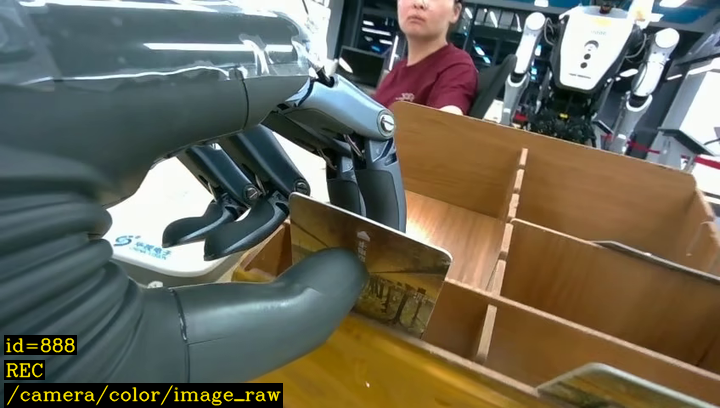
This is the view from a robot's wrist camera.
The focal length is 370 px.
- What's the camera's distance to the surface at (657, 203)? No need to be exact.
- approximately 0.22 m
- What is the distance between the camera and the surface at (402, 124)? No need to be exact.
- approximately 0.26 m
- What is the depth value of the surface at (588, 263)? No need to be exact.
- approximately 0.17 m
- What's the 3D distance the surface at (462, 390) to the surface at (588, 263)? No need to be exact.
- approximately 0.10 m
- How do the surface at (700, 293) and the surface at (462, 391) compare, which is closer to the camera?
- the surface at (462, 391)
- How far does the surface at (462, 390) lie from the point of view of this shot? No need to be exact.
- approximately 0.12 m
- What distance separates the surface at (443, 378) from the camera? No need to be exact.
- approximately 0.12 m
